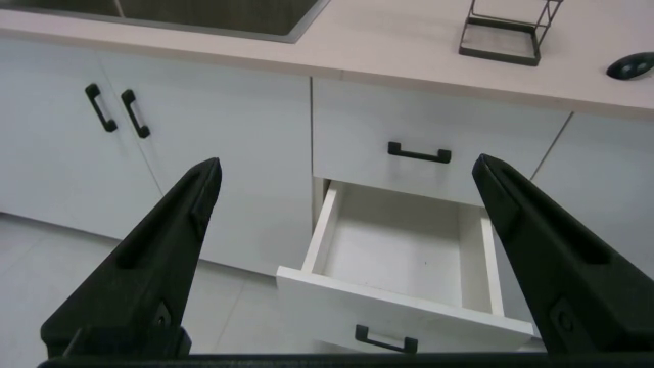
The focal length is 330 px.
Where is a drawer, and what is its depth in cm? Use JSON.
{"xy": [366, 116], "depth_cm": 53.6}
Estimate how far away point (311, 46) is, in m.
0.53
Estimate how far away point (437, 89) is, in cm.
46.2
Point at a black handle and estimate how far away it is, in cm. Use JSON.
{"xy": [128, 97], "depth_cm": 61.3}
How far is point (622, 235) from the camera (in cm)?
58.1
